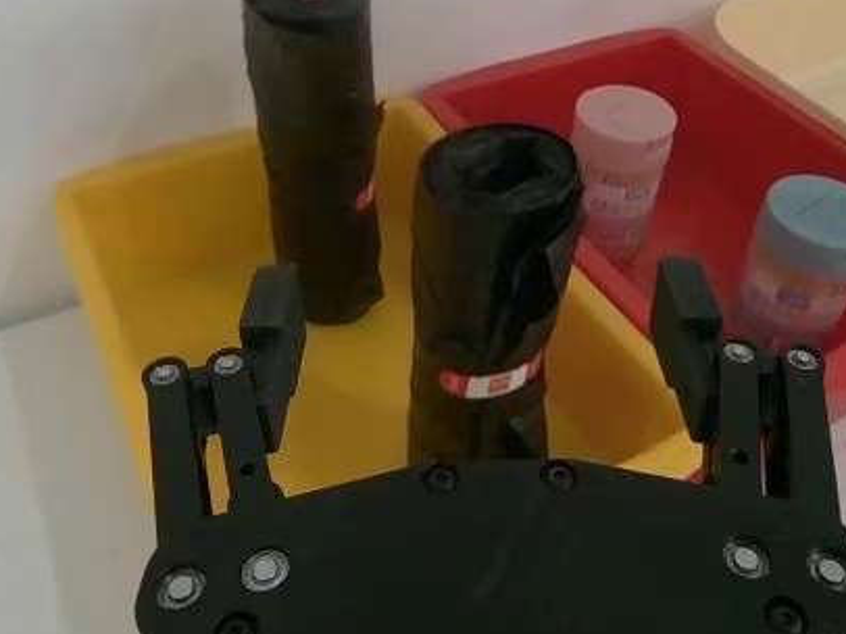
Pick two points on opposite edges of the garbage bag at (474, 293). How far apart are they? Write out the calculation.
True span ≈ 4.5 cm
Opposite edges: (414, 292), (564, 296)
Span in the image = √((564 - 414)² + (296 - 292)²) = 150 px
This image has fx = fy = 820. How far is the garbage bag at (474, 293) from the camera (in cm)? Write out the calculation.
Distance from the camera = focal length · true span / span in the image = 820 · 4.5 / 150 = 24.6 cm
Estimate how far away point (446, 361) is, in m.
0.253
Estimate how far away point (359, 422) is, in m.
0.361
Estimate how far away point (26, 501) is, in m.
0.320
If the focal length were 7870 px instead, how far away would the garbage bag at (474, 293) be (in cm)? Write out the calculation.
Distance from the camera = focal length · true span / span in the image = 7870 · 4.5 / 150 = 236.1 cm
